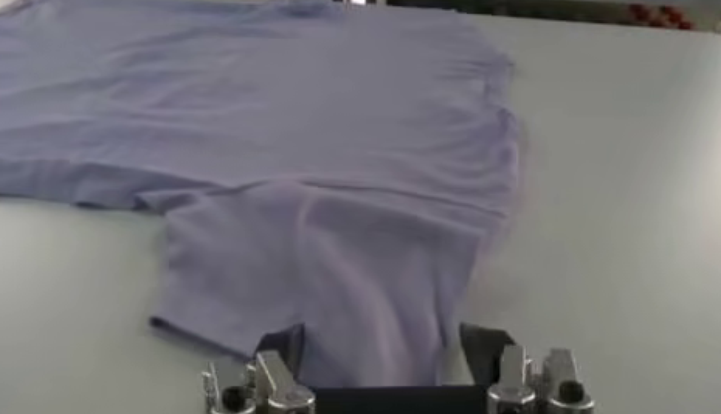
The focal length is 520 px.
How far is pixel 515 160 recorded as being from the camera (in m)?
0.368

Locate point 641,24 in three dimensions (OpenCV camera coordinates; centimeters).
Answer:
(68.5, -44.5, 124.9)

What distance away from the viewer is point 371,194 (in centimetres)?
33.4

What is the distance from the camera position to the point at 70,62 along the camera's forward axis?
1.626 ft

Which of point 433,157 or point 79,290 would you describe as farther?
point 433,157

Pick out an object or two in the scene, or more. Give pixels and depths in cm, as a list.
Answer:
- sleeve hem (338, 346): 23.4 cm

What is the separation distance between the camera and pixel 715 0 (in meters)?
1.036

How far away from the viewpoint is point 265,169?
0.353 meters

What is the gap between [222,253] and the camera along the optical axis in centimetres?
28.2

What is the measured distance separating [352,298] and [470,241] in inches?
3.03

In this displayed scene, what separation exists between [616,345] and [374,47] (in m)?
0.391

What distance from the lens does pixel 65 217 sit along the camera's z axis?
1.023ft

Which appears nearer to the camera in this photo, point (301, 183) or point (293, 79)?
point (301, 183)

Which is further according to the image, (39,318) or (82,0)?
(82,0)

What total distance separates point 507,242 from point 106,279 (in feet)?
0.737

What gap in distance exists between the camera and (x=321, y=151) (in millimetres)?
374

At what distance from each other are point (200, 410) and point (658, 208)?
30.1 centimetres

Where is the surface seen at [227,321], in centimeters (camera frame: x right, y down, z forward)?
(-6.4, 5.5, 24.6)
